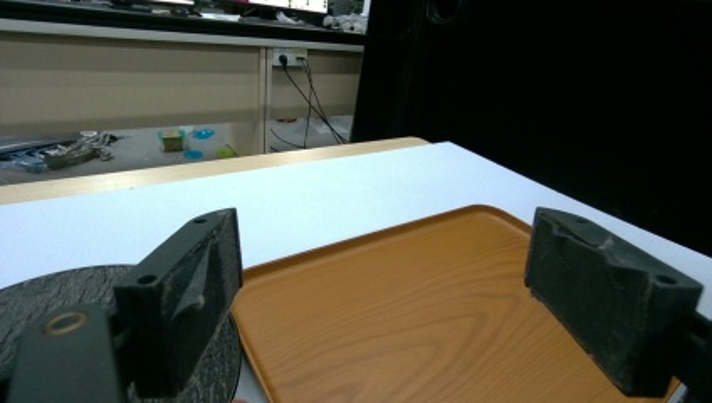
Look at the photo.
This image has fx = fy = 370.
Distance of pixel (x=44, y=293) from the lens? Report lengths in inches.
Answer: ~10.2 in
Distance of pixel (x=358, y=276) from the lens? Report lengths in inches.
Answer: ~14.2 in
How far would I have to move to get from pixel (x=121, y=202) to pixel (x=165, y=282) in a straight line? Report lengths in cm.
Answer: ~40.9 cm
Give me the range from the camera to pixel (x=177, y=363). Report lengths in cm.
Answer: ~6.6 cm
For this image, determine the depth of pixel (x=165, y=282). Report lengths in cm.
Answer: ~6.3 cm
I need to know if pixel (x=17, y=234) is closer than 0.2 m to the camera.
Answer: nope
